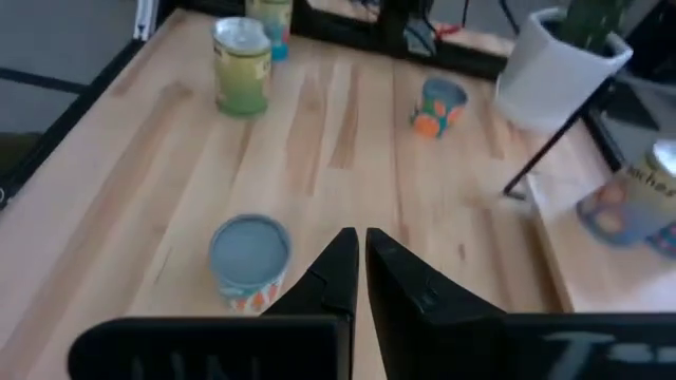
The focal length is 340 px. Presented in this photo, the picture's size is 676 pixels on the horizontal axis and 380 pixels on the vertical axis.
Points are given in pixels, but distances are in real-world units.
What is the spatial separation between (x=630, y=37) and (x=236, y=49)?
3.867 meters

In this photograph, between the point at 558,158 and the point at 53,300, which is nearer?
the point at 53,300

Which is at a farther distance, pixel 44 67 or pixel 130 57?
pixel 44 67

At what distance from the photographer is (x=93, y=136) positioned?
0.375 meters

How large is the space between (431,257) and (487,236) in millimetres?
83

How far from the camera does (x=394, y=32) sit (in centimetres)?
58.1

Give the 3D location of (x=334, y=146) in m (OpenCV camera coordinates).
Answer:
(-0.002, -0.055, 0.441)

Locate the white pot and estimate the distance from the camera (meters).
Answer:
(558,72), 0.465 meters

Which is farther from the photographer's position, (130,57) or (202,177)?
(130,57)

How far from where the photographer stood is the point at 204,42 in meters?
0.524

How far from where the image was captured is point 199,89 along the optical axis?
45.6 cm

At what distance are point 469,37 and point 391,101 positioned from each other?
31.3cm

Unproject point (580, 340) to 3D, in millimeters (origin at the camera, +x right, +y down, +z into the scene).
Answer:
(26, 16, 36)

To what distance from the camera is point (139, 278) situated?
293 mm

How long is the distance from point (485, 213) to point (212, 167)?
32.5cm

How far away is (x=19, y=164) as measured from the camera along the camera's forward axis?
330 millimetres

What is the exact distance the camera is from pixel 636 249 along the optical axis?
375 mm

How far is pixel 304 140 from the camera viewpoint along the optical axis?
0.436 metres
